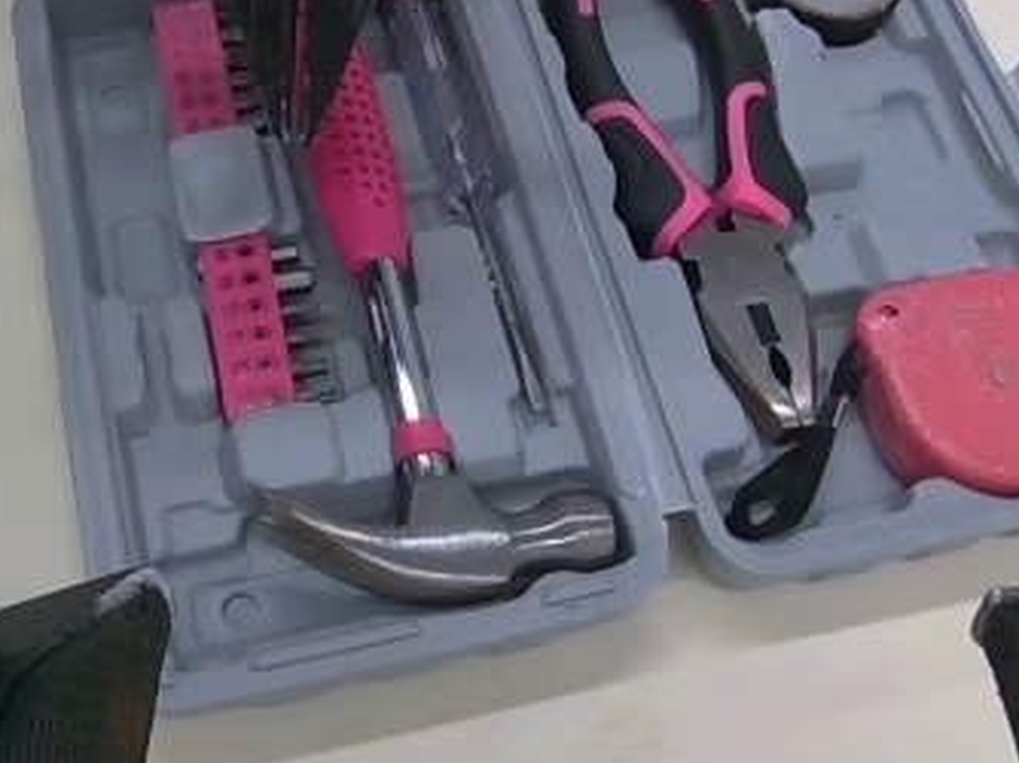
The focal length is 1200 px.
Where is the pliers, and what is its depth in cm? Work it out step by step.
Pixel: (730, 233)
Edge pixels: (621, 215), (786, 150)
Span in the image = √((786 − 621)² + (215 − 150)²) = 177 px
Actual span ≈ 4.5 cm
Distance = focal length × actual span / span in the image = 1200 × 4.5 / 177 = 30.5 cm
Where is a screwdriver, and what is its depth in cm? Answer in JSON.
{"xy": [413, 13], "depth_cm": 31.3}
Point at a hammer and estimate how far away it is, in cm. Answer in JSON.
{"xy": [446, 553], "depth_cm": 25.3}
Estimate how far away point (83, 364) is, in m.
0.264
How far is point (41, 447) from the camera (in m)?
0.273
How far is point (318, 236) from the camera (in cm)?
28.9
